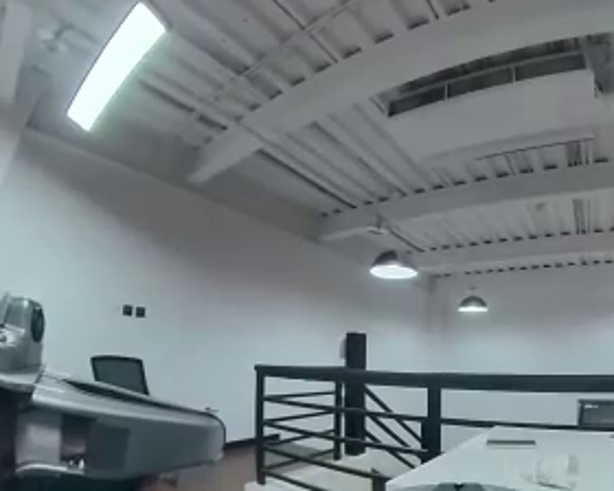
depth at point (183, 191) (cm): 377
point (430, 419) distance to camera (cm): 138
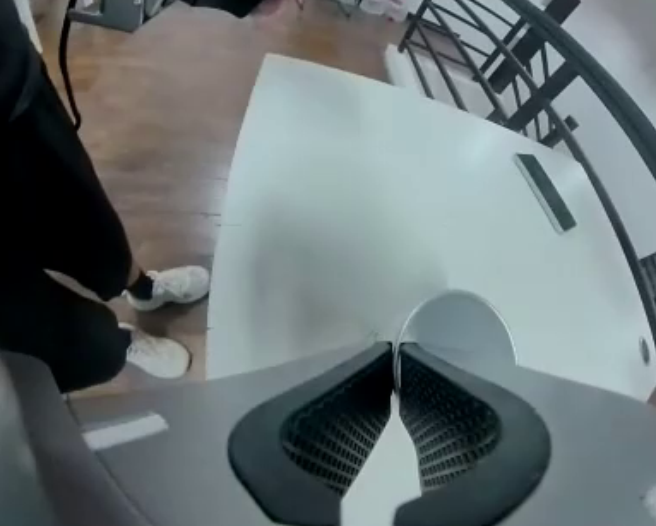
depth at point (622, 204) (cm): 270
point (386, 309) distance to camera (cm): 21
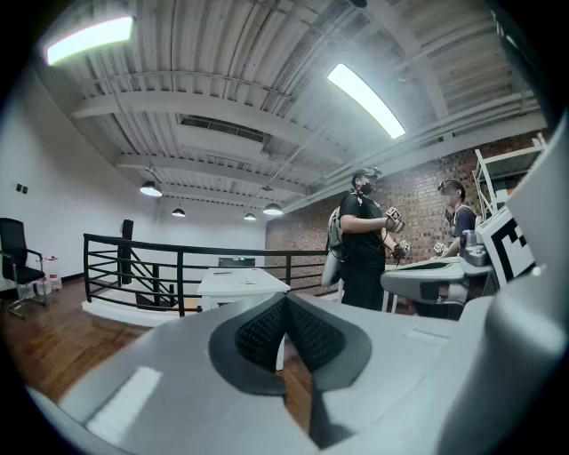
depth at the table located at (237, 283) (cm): 89
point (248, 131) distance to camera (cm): 193
